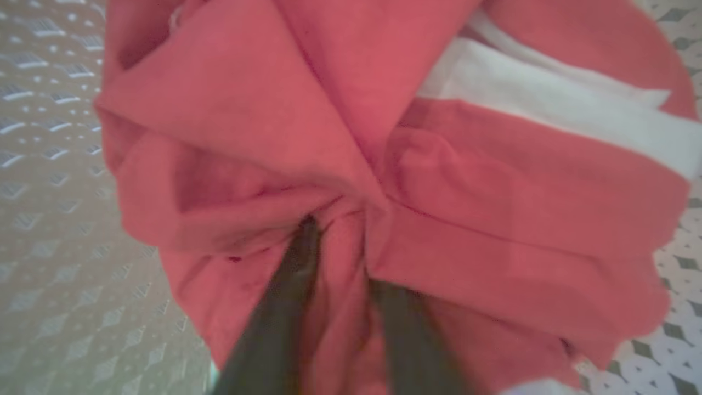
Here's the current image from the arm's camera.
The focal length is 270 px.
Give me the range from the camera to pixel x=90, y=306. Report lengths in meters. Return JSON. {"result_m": 0.11}
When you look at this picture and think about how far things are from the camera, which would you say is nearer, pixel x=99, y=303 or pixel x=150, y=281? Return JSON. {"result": "pixel x=99, y=303"}
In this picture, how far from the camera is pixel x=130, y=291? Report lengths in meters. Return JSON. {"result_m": 0.13}
